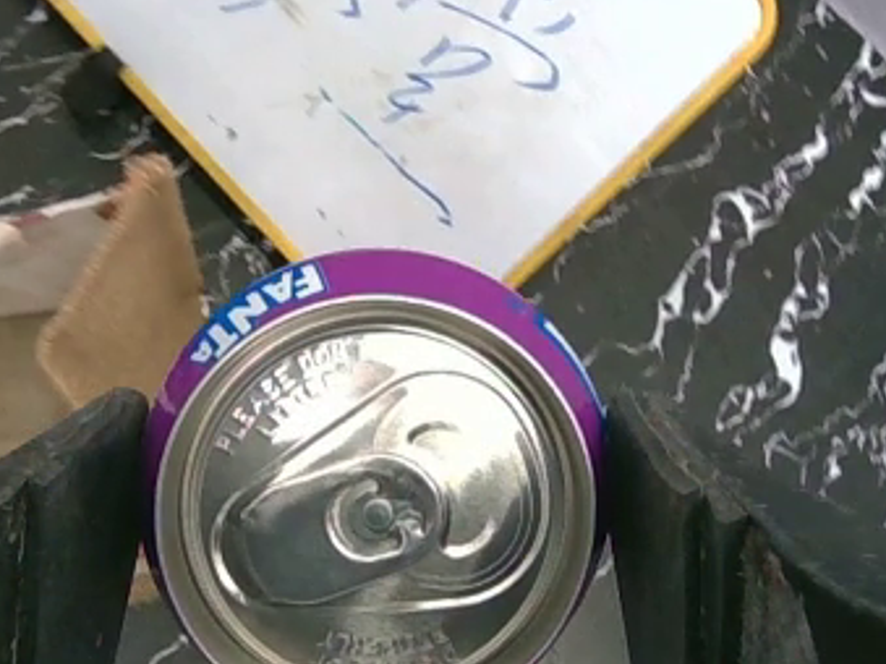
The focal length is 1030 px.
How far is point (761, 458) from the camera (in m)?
0.479
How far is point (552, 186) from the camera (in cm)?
40.5
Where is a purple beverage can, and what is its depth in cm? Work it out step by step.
Location: (372, 524)
Edges: (152, 491), (597, 491)
Size in pixels = 597 - 152 = 445 px
Physical size: about 5.5 cm
Distance = focal length * physical size / size in pixels = 1030 * 5.5 / 445 = 12.7 cm
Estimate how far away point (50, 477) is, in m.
0.103
